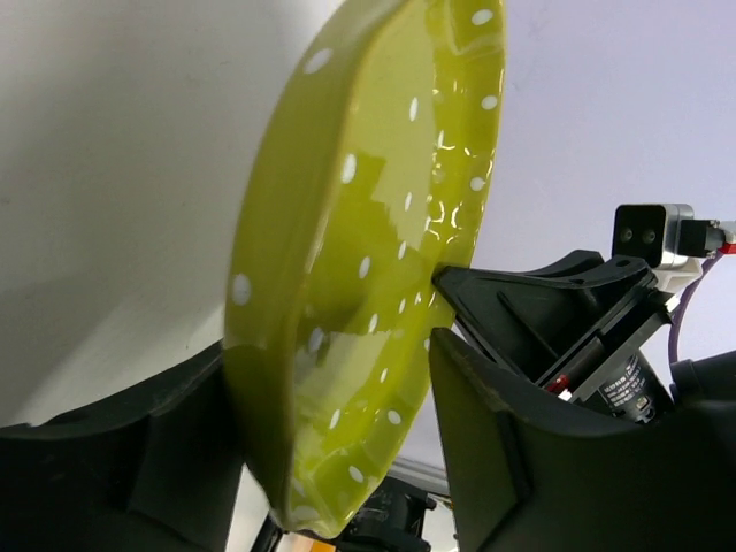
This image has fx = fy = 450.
- The spot at (x=38, y=357) or the spot at (x=531, y=148): which one is nearer the camera? Reply in plain English.
- Looking at the spot at (x=38, y=357) and the spot at (x=531, y=148), the camera sits closer to the spot at (x=38, y=357).
- As seen in the photo, which lies farther from the camera: the spot at (x=202, y=268) or the spot at (x=605, y=31)? Reply in plain English.
- Comparing the spot at (x=202, y=268) with the spot at (x=605, y=31), the object at greater depth is the spot at (x=605, y=31).
- depth check: the spot at (x=200, y=508) vs the spot at (x=213, y=335), which is farther
Reply in plain English.
- Between the spot at (x=200, y=508) and the spot at (x=213, y=335), the more distant from the lens is the spot at (x=213, y=335).
- What's the range from the camera to the spot at (x=130, y=151)? No need to be exact. Reply in plain English.
- The estimated depth of the spot at (x=130, y=151) from the camera is 13 centimetres.
- Calculate the distance from the spot at (x=531, y=148) to the spot at (x=213, y=335). No need to be exact. Reply in plain English.
- The spot at (x=531, y=148) and the spot at (x=213, y=335) are 47 centimetres apart.
